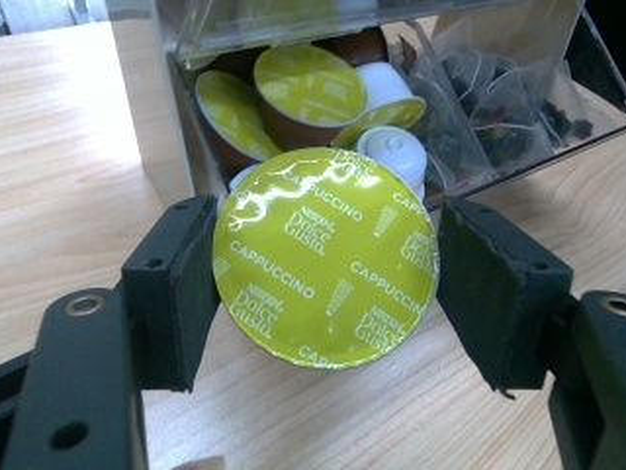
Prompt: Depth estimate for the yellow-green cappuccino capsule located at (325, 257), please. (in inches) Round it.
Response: 3 inches, roughly.

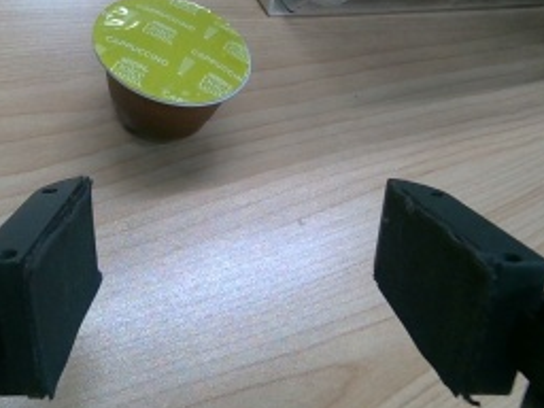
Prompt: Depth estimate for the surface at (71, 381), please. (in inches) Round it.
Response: 5 inches, roughly.

